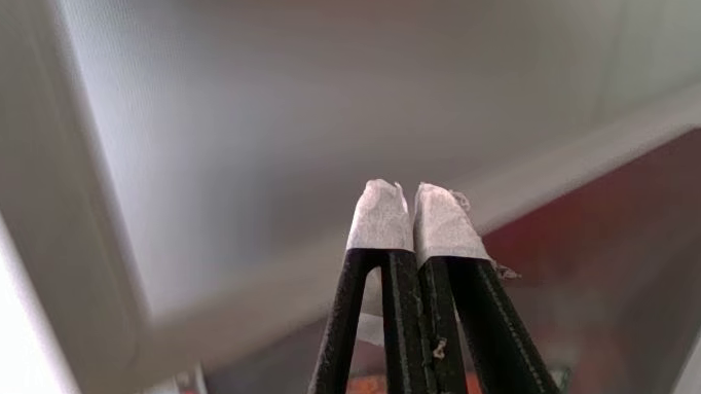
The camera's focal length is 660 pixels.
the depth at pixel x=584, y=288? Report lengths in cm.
67.9
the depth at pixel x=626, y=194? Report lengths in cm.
60.7
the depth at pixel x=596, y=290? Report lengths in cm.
68.1
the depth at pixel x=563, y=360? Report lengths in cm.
74.8
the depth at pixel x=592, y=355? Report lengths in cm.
74.3
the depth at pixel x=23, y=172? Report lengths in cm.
19.3
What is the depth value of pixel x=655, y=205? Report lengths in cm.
61.4
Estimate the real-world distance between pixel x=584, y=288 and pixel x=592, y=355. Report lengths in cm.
11.2
